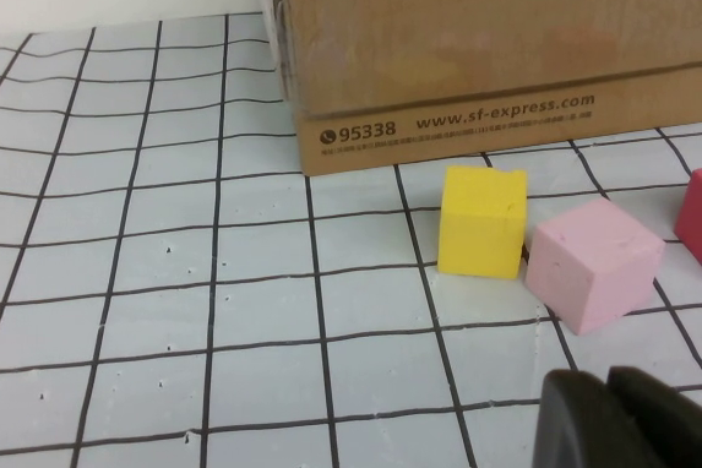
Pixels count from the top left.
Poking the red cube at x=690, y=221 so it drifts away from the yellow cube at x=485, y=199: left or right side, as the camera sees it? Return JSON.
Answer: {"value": "left"}
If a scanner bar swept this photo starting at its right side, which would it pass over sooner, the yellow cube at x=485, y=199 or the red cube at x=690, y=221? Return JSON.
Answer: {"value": "the red cube"}
